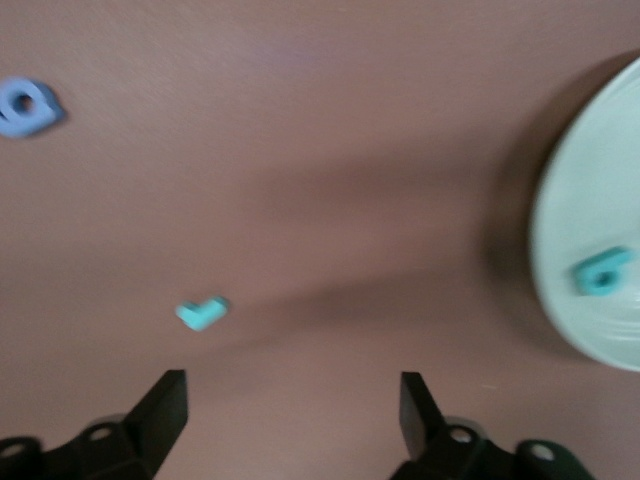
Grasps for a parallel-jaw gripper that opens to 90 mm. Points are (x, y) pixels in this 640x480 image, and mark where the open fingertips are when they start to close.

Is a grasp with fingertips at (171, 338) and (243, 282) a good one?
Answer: Yes

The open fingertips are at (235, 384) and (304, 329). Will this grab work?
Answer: No

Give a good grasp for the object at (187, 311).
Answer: [[192, 287], [211, 334]]

